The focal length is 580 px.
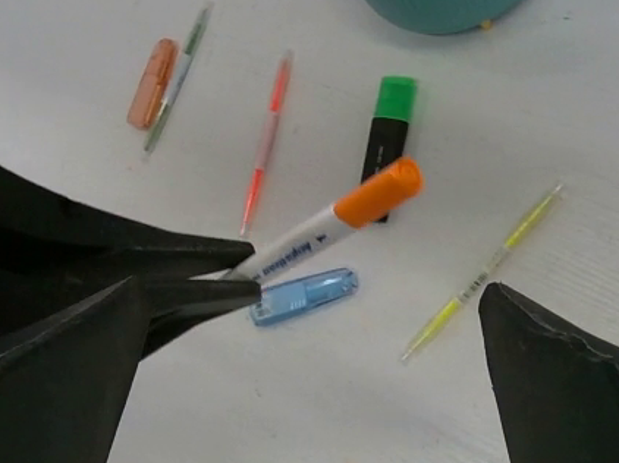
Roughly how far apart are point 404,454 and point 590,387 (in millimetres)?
314

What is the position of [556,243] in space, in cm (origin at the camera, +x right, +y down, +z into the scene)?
(15.6, 0.8, 35.4)

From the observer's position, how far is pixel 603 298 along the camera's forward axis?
337 millimetres

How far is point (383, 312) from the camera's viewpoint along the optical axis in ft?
1.306

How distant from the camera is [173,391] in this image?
0.465 m

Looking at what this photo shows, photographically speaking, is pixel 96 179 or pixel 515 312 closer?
pixel 515 312

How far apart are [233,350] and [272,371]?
0.122 ft

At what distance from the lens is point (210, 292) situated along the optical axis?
219 mm

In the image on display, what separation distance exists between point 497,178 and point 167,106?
299 millimetres

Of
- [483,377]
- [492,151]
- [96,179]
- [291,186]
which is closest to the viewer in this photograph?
[483,377]

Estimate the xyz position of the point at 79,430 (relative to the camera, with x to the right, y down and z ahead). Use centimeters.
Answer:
(-4.5, 3.9, 11.4)

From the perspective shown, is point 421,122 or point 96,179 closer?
point 421,122

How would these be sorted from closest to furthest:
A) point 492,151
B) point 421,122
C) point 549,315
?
1. point 549,315
2. point 492,151
3. point 421,122

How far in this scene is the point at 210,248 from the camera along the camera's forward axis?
22.4cm

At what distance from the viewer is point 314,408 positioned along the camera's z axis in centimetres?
40.8

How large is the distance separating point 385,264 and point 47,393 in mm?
318

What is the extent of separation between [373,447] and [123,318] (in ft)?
0.953

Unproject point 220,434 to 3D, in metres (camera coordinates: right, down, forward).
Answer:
(-0.067, 0.154, 0.438)

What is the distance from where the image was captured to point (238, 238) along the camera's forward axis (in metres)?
0.463

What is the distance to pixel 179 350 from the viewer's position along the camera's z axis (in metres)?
0.469

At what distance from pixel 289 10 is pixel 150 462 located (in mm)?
386

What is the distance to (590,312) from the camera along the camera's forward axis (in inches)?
13.34

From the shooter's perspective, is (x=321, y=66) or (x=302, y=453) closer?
(x=302, y=453)
